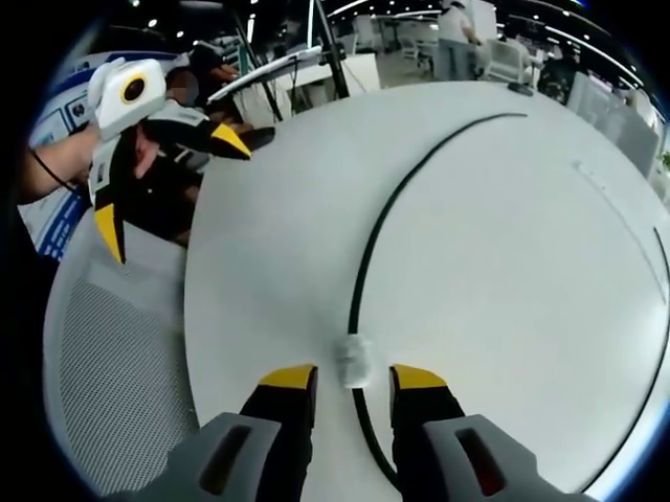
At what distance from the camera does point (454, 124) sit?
0.901 feet

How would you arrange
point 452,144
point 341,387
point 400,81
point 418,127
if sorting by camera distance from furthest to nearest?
point 400,81 > point 418,127 > point 452,144 > point 341,387

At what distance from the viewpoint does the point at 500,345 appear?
114 mm

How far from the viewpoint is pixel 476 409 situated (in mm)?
97

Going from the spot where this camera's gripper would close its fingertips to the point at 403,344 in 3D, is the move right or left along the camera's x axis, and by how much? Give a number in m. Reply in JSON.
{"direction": "right", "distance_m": 0.034}

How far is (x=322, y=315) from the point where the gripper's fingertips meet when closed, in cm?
4.3

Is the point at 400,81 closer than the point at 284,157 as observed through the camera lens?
No

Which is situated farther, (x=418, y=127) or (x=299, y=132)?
(x=299, y=132)

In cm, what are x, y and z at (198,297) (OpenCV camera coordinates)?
(-15.2, 3.9, 19.1)

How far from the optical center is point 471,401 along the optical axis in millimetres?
101

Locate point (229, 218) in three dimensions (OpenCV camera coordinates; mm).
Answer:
(-145, -54, 249)

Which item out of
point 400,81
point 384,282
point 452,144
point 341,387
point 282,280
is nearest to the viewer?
point 341,387

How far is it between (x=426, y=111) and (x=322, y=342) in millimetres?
404

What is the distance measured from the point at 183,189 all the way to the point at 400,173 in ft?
2.415

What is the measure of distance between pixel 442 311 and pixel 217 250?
232 millimetres

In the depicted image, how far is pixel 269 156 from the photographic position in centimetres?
31.9

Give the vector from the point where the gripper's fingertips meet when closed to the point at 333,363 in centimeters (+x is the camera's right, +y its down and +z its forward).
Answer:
(-1.2, 0.7, 1.0)

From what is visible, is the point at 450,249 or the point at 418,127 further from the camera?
the point at 418,127

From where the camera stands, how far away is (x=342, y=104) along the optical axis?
1.321 ft

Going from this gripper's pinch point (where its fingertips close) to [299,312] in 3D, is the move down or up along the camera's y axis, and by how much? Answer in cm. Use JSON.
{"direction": "up", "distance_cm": 2.3}

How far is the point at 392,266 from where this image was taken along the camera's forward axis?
166 mm

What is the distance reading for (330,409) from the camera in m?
0.118

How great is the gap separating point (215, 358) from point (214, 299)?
0.059 meters

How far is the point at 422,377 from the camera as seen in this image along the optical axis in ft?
0.274

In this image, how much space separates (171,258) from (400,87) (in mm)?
620

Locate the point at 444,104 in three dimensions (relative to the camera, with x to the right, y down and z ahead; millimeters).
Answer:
(202, -318, 333)

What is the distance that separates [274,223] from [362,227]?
94 mm
